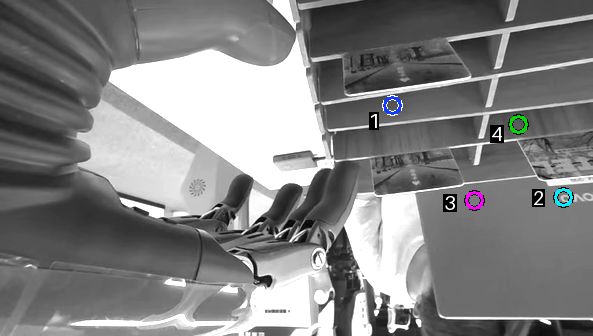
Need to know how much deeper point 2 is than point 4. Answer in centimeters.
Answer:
13.4
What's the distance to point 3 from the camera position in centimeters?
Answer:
34.9
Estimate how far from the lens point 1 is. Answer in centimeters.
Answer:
19.4
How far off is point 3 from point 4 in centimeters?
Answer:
17.9
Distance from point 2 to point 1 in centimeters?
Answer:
27.9
